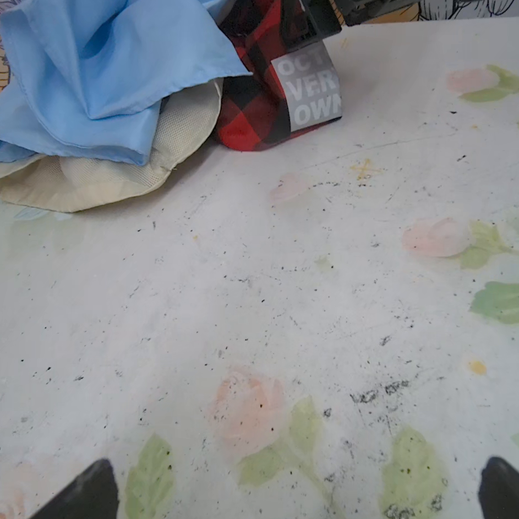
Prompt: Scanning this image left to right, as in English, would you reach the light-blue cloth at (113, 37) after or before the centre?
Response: before

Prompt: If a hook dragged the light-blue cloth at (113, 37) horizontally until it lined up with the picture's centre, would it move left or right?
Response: right

